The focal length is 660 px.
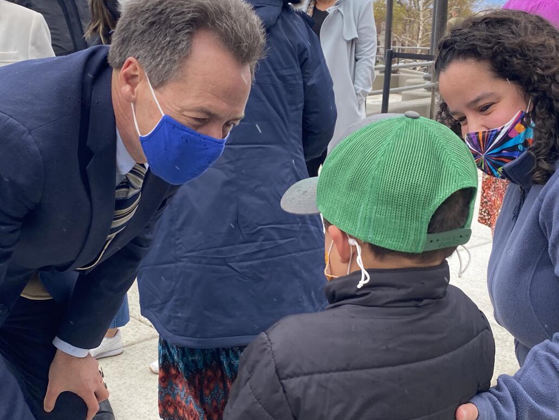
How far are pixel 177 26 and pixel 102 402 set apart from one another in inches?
81.8

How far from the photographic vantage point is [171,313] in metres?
2.51

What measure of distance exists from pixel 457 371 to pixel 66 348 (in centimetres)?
125

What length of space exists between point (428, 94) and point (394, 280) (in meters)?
12.0

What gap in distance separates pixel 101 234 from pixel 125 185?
18 centimetres

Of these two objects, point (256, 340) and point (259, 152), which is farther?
point (259, 152)

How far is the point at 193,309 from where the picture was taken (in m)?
2.47

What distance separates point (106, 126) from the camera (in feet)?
5.33

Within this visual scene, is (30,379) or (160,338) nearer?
(30,379)

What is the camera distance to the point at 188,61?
1.65 m

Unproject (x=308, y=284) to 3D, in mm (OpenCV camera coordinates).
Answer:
(115, 291, 2600)

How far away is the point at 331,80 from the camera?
282 cm

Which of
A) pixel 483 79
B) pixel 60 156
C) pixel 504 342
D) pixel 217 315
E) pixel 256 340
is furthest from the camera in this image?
pixel 504 342

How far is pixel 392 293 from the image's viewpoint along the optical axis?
51.8 inches

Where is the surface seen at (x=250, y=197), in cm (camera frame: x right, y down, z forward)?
(-11, -5, 246)

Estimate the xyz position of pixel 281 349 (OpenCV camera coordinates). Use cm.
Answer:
(0, 26, 125)

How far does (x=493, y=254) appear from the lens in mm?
2024

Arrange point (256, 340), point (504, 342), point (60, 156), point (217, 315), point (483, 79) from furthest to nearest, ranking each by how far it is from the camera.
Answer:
point (504, 342) → point (217, 315) → point (483, 79) → point (60, 156) → point (256, 340)

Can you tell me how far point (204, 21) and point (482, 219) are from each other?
2.16 meters

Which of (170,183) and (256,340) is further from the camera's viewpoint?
(170,183)

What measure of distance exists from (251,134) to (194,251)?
483mm

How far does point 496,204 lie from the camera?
3465mm

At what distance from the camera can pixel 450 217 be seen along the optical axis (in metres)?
1.34
